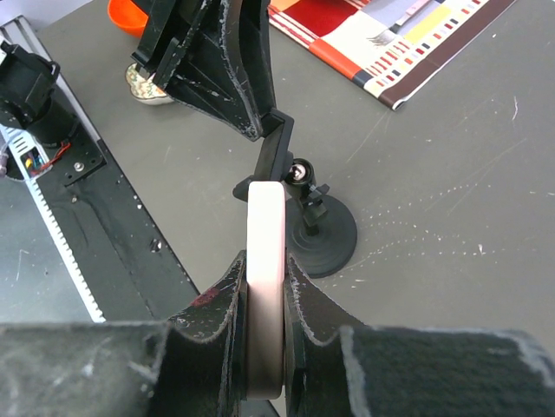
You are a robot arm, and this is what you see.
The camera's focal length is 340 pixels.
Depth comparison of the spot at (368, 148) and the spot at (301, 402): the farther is the spot at (368, 148).
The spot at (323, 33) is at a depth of 0.551 meters.
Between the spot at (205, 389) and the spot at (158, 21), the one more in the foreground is the spot at (205, 389).
